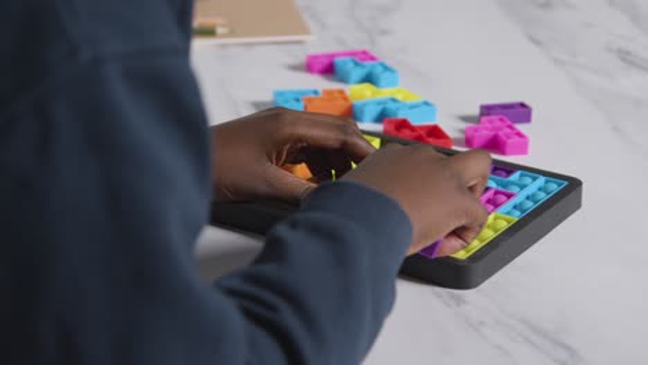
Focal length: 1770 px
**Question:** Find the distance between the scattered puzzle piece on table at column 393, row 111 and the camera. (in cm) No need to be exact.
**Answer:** 121

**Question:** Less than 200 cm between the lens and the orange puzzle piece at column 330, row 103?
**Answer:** yes

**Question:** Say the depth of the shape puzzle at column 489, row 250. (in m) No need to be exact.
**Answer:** 1.00

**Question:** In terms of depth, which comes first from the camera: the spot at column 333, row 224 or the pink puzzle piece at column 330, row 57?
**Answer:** spot at column 333, row 224

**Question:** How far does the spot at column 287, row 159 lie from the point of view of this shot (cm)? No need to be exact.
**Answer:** 109

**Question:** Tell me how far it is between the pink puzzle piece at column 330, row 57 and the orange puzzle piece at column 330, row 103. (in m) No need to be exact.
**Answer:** 0.11

